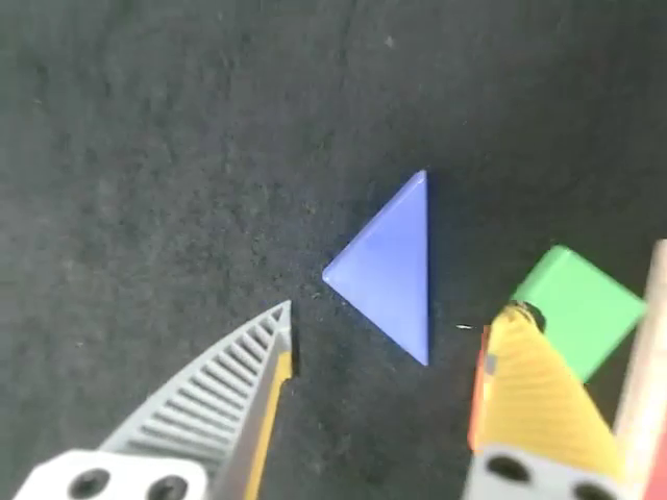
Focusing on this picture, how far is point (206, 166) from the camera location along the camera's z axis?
155mm

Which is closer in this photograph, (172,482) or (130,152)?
(172,482)

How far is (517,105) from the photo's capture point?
0.15m

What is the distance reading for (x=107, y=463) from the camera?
7.3 cm

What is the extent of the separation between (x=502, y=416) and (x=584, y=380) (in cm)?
8.9

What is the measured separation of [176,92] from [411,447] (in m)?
0.14

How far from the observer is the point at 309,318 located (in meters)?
0.16

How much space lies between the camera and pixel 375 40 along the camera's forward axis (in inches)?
5.70

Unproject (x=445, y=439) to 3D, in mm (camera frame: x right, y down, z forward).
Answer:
(43, 68, 165)

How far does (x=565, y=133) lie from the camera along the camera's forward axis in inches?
5.86

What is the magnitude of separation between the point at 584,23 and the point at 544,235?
0.213 ft

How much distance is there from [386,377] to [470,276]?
4.4 centimetres

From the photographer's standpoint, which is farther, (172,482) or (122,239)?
(122,239)

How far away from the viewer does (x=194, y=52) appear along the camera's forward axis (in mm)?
146

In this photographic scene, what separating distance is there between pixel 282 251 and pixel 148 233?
0.150ft

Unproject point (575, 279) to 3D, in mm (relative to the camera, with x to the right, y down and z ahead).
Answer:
(79, 11, 148)

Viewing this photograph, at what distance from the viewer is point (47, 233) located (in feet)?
0.52

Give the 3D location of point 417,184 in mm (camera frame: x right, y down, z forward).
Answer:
(30, -19, 149)

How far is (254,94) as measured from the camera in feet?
0.49

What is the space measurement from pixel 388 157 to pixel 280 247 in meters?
0.05
